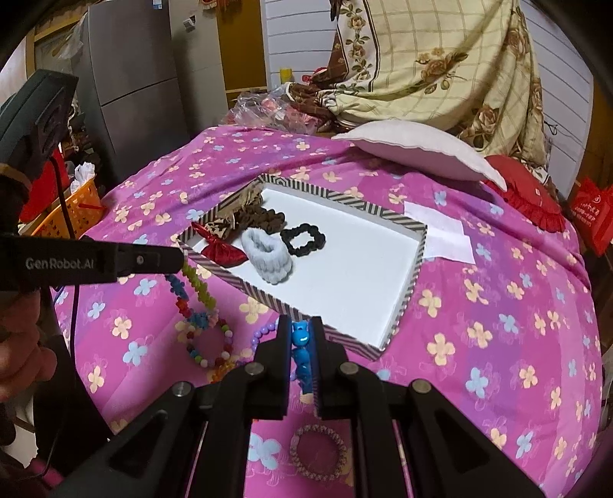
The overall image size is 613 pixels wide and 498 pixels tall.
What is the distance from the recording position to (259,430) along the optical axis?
0.619 feet

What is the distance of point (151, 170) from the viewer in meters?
0.652

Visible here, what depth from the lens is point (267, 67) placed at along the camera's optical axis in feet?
3.200

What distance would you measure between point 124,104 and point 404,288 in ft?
4.861

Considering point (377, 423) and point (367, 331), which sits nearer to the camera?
point (377, 423)

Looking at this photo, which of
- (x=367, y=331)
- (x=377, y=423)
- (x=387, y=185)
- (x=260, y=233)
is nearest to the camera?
(x=377, y=423)

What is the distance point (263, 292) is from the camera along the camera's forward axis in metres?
0.262

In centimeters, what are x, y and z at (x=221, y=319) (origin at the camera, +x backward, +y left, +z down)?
(-27.9, 9.3, 7.2)

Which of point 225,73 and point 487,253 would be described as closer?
point 487,253

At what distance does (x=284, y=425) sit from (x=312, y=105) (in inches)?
39.13

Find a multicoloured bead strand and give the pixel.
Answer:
(195, 287)

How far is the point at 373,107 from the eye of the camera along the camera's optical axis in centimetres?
70.5

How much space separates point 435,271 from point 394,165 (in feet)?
1.171

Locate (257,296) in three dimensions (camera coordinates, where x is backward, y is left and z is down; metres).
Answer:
(-0.285, 0.047, 0.043)

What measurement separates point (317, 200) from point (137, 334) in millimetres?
376

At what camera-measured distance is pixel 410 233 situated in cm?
35.2

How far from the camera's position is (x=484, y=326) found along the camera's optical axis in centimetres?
24.0

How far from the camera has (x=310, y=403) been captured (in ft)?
0.680
